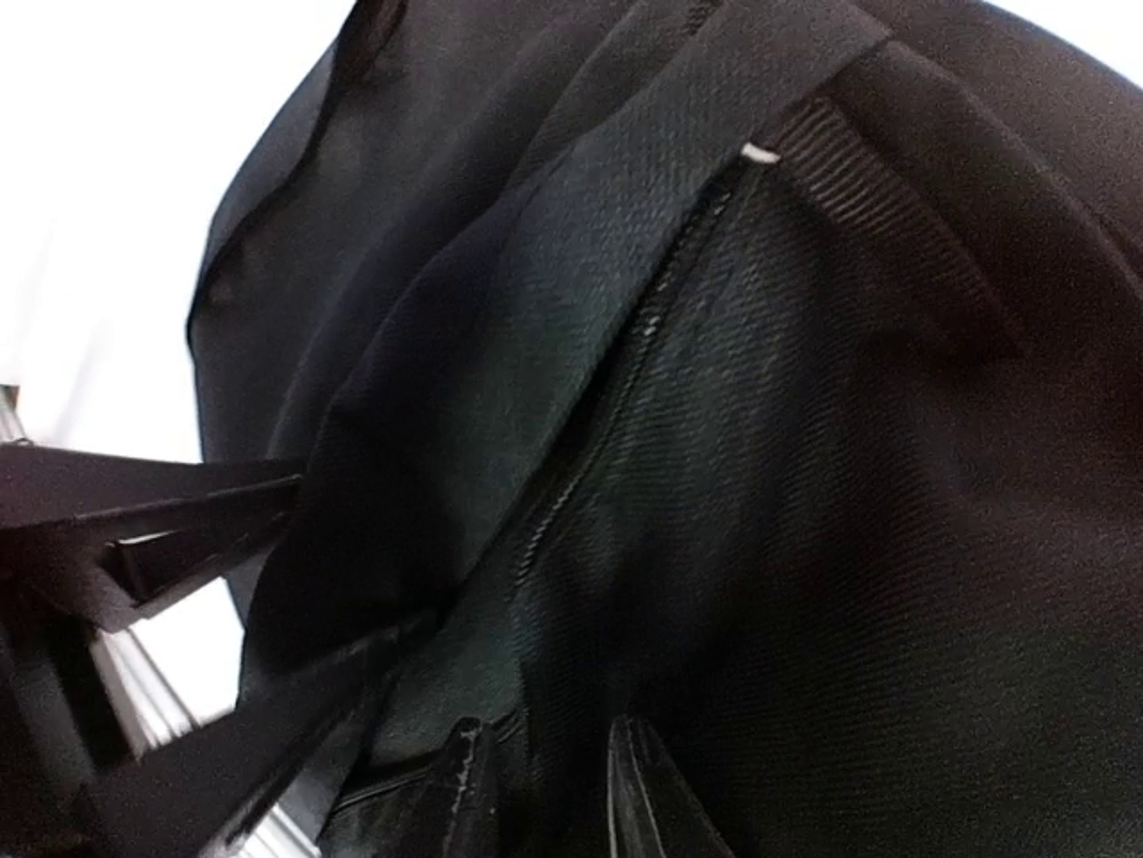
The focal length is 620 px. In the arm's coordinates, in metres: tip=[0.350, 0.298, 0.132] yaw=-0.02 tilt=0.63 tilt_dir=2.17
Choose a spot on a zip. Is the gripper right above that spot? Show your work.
Zip: at (650, 326)
Spot straight below the gripper: (578, 731)
Error right in the image ≈ 0.014 m
Error up in the image ≈ 0.066 m
Image right, in the arm's axes = (cos(yaw), sin(yaw)) = (cos(-0.02), sin(-0.02)) = (1.000, -0.020)
Image up, in the arm's axes = (-sin(yaw), cos(yaw)) = (0.020, 1.000)
Move = error right × image right + error up × image up = 0.014 × (1.000, -0.020) + 0.066 × (0.020, 1.000) = (0.015, 0.066) m
New position = tip + move = (0.350, 0.298) + (0.015, 0.066) = (0.365, 0.364) m
Distance to move = √(0.015² + 0.066²) = 0.068 m
Lined up (within 0.02 m)? 0.068 ≥ 0.02, so no
